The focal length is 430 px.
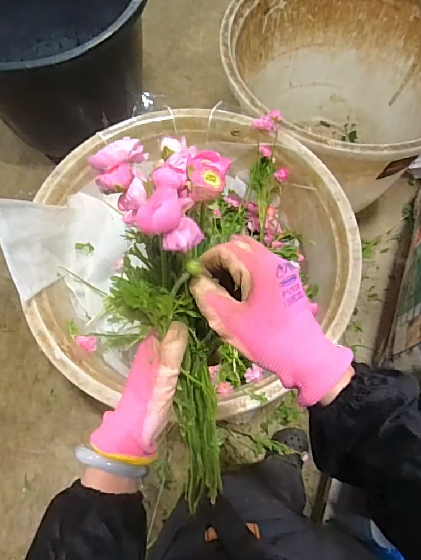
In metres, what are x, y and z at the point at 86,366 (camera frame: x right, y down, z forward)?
(-0.257, 0.180, 0.886)

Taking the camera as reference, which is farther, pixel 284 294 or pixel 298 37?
pixel 298 37

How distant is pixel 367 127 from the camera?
1.767 meters

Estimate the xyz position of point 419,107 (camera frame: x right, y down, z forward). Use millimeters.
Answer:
(736, -609, 1506)

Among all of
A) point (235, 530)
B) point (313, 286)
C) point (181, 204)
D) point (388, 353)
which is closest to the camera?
point (181, 204)

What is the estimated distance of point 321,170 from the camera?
1019 millimetres

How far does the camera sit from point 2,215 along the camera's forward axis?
0.843 metres

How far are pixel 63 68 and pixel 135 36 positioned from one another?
272mm

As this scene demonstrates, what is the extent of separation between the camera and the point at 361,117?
5.737 ft

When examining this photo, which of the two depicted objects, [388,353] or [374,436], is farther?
[388,353]

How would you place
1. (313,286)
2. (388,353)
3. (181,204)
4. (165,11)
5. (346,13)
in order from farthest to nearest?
(165,11)
(346,13)
(388,353)
(313,286)
(181,204)

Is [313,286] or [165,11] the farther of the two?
[165,11]

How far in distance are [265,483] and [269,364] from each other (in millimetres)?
795

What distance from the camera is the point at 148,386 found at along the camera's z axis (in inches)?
14.07

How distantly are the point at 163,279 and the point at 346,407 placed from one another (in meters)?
0.163

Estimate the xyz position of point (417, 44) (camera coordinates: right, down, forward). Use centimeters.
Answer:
(70.3, -80.3, 145.1)

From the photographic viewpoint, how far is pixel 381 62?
157.5cm

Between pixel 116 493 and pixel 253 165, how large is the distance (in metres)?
0.934

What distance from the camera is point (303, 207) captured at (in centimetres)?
111.1

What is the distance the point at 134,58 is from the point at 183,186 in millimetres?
1444

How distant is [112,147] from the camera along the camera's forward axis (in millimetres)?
315

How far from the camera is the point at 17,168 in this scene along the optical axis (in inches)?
67.44

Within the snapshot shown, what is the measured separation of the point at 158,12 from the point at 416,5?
1.244 m
